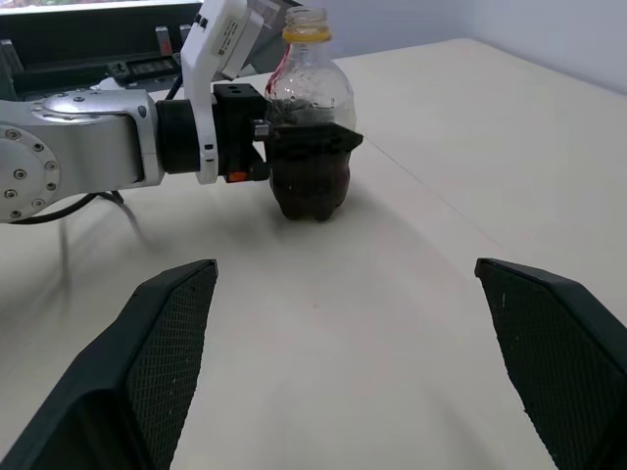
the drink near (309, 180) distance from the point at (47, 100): 17.7 centimeters
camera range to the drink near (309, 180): 30.1 centimeters
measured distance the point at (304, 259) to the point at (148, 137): 14.0 centimeters
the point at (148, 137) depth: 24.5 centimeters
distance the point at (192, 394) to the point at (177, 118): 21.1 centimeters
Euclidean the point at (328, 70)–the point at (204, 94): 9.2 centimeters
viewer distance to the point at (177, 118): 25.2 centimeters
